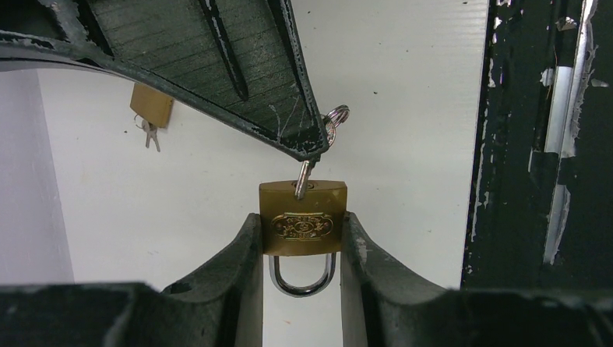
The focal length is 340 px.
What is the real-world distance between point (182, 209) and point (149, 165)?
0.09 m

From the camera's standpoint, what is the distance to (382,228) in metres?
0.36

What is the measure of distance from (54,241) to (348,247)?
761 millimetres

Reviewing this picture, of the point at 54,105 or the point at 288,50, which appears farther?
the point at 54,105

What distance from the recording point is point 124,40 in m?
0.10

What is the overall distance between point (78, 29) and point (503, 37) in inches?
11.99

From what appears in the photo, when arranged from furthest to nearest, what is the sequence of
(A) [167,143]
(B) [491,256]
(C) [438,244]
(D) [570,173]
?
(A) [167,143]
(C) [438,244]
(B) [491,256]
(D) [570,173]

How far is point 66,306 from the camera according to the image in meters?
0.03

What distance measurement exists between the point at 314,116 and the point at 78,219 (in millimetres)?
673

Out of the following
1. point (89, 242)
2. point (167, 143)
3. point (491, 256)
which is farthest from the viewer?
point (89, 242)

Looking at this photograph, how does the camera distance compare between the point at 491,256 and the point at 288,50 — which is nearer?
the point at 288,50

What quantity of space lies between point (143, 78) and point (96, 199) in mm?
586

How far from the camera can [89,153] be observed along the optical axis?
57.1cm

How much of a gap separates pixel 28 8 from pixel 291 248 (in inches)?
3.76

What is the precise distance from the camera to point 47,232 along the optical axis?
2.145ft

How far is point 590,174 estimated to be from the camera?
10.58 inches

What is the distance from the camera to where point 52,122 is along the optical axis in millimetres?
602

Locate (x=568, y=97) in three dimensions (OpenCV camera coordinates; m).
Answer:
(0.211, -0.061, 0.266)

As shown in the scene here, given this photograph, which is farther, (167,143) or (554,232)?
(167,143)

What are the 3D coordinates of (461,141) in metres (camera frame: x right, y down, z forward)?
(0.144, -0.030, 0.311)

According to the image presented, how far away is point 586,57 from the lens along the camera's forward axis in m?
0.26

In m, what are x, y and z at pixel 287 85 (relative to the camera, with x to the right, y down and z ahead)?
(-0.007, -0.031, 0.119)

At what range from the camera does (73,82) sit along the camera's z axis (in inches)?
21.70
